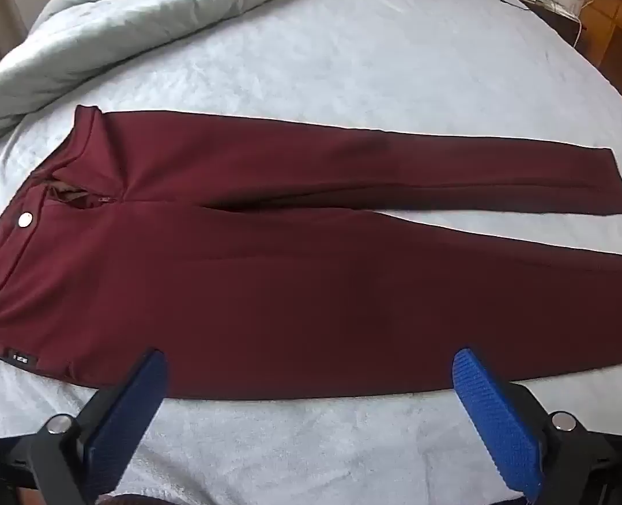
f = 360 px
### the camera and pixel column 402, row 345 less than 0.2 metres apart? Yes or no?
no

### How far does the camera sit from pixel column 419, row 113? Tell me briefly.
Close to 0.467 metres.

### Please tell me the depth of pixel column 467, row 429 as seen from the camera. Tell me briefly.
Roughly 0.228 metres from the viewpoint.

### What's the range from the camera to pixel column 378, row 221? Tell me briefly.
It's 0.324 metres away.

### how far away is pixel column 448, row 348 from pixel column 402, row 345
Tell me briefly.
They're about 0.039 metres apart.

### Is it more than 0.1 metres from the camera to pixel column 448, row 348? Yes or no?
yes

